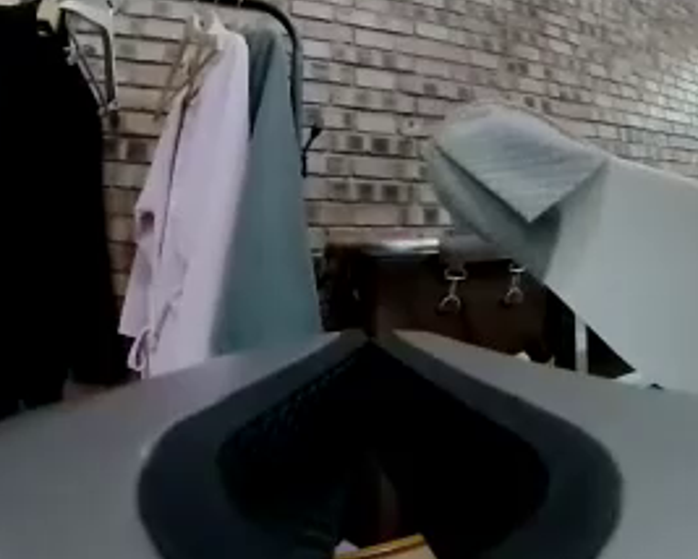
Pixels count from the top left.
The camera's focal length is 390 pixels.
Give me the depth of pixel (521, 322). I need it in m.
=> 0.597 m
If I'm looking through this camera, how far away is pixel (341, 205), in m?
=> 0.932 m
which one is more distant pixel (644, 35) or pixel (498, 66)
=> Pixel (644, 35)
